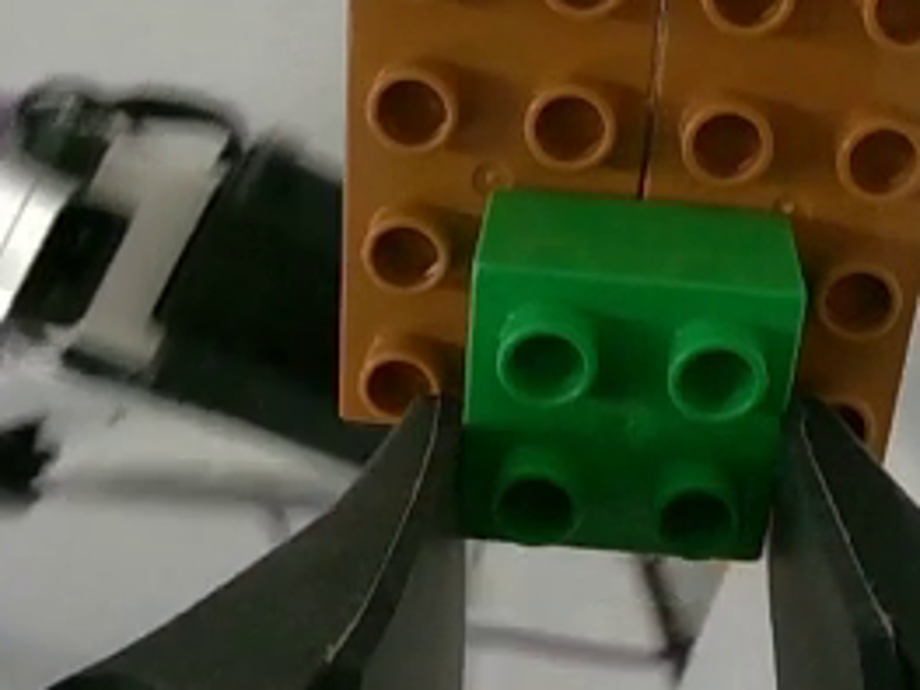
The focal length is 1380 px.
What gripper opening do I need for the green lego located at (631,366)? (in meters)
Roughly 0.030 m
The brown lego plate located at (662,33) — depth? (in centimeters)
Roughly 13.4 cm
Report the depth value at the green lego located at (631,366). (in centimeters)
Roughly 12.8 cm
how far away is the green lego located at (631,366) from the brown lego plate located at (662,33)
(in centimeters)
Roughly 3.2 cm
